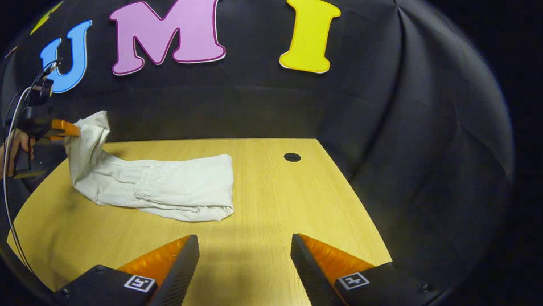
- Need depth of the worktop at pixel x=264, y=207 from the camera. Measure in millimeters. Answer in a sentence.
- I'd estimate 412 mm.
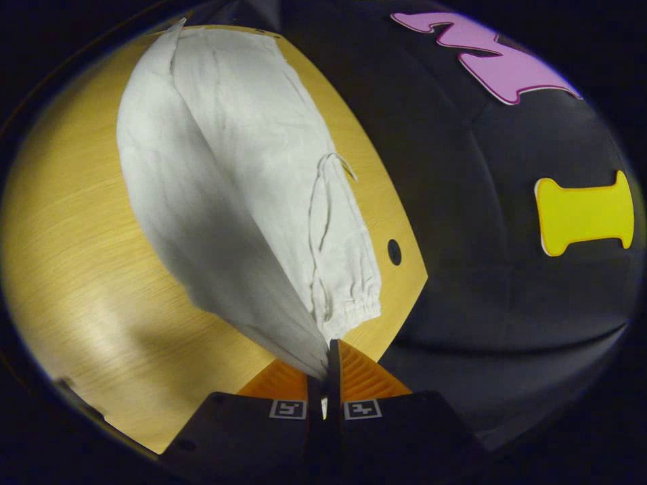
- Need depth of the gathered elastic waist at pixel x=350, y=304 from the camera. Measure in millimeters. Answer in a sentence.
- I'd estimate 250 mm.
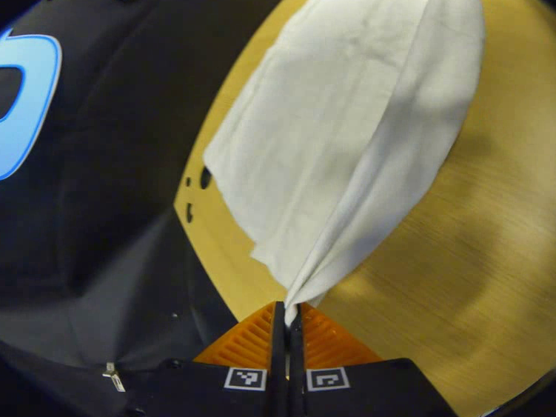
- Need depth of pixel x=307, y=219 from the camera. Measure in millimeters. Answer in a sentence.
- I'd estimate 242 mm.
